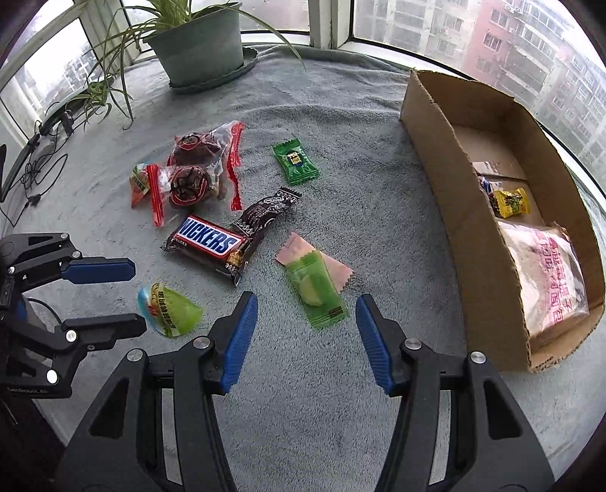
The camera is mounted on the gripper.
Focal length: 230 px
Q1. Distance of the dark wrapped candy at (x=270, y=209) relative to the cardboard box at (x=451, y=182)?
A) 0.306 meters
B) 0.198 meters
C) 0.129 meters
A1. C

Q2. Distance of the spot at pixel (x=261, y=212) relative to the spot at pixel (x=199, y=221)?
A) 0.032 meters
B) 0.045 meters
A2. B

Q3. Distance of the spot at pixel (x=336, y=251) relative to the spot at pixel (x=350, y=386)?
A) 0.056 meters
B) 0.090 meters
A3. B

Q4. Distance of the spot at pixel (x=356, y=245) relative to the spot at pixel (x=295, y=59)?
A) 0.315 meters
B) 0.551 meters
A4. A

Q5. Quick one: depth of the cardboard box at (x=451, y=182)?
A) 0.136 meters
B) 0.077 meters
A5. A

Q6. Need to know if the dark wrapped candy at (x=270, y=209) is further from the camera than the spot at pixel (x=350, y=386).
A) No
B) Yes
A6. B

